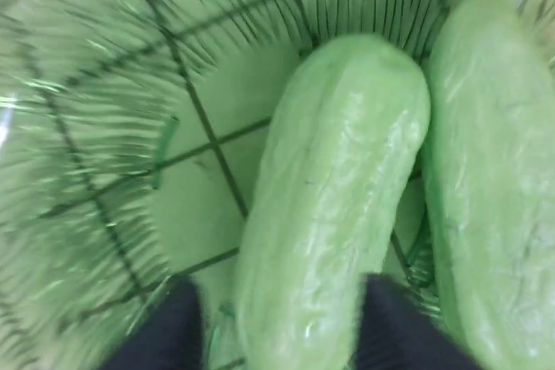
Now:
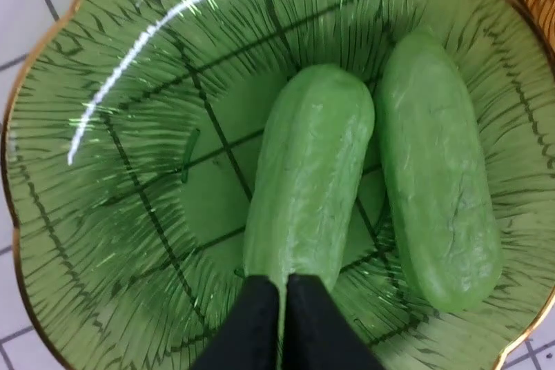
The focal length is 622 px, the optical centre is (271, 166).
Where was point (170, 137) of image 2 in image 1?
[138, 126]
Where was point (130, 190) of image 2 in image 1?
[81, 197]
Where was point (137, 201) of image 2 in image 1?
[90, 212]
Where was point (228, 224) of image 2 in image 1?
[213, 245]
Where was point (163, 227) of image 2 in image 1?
[126, 247]
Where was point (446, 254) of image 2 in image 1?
[510, 307]
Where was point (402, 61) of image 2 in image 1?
[463, 36]
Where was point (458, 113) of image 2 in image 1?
[539, 113]
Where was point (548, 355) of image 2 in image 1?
out of view
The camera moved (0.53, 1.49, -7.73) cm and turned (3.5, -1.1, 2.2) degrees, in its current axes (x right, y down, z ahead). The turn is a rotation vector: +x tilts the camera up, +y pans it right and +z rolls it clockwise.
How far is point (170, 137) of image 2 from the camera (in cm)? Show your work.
Same point in image 1: (138, 126)
Lens distortion: small
Without the rotation = (138, 126) rotated by (-3.5, 1.1, -2.2) degrees = (150, 169)
Disparity in y = 169 − 137 = 32 px
Pixels from centre = 169 − 166 = 3 px
Depth = (focal length × move down − pixels from centre × move ahead) ÷ disparity = (622 × 1.49 − 3 × (-7.73)) ÷ 32 = (926.78 − (-23.19)) ÷ 32 = 949.97 ÷ 32 = 29.7 cm
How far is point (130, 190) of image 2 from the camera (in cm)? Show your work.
Same point in image 1: (81, 197)
Lens distortion: small
Without the rotation = (81, 197) rotated by (-3.5, 1.1, -2.2) degrees = (95, 242)
Disparity in y = 242 − 190 = 52 px
Pixels from centre = 242 − 166 = 76 px
Depth = (focal length × move down − pixels from centre × move ahead) ÷ disparity = (622 × 1.49 − 76 × (-7.73)) ÷ 52 = (926.78 − (-587.48)) ÷ 52 = 1514.26 ÷ 52 = 29.1 cm
